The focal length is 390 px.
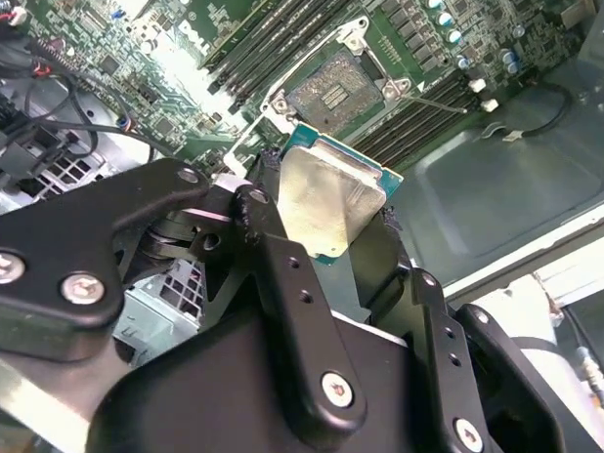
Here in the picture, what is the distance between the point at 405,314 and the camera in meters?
0.11

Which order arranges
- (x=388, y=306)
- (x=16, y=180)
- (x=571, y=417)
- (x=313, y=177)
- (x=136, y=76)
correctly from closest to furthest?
(x=571, y=417) → (x=388, y=306) → (x=313, y=177) → (x=16, y=180) → (x=136, y=76)

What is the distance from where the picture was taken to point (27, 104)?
0.965 feet

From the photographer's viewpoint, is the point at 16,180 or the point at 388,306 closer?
the point at 388,306

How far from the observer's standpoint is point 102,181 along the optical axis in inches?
3.29

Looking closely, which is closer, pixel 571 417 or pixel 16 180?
pixel 571 417

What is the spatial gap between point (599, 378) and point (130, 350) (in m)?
0.45

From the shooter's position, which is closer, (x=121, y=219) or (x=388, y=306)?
(x=121, y=219)

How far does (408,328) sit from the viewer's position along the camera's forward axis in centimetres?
10.1

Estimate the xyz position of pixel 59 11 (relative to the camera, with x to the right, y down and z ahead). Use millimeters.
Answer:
(-172, -152, 268)

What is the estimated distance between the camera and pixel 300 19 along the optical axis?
269 millimetres

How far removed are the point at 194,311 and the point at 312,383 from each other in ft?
1.02

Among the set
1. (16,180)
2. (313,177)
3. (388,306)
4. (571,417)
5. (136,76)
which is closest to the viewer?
(571,417)

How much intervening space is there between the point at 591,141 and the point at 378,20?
0.16 m

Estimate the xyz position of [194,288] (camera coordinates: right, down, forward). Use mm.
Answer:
(-102, 59, 367)

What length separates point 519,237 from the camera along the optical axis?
0.22 m

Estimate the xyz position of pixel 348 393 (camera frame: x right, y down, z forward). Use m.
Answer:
(0.007, 0.027, 0.062)

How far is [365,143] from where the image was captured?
1.054 feet

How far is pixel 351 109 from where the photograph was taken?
0.30m

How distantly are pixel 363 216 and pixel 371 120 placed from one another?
0.599 ft

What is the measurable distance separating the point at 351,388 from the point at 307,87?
0.27 meters

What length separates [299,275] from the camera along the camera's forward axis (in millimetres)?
84

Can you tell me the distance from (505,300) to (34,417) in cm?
42.7
